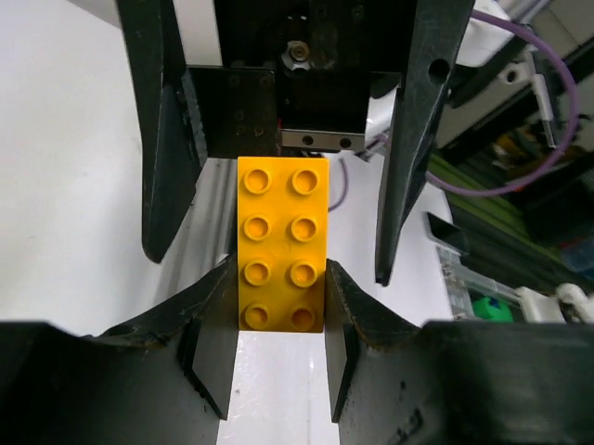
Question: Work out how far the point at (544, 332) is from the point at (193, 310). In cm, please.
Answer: 7.5

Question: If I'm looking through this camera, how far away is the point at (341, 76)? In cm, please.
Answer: 17.1

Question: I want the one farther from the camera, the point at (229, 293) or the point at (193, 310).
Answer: point at (229, 293)

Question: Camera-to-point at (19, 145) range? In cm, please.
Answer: 41.1

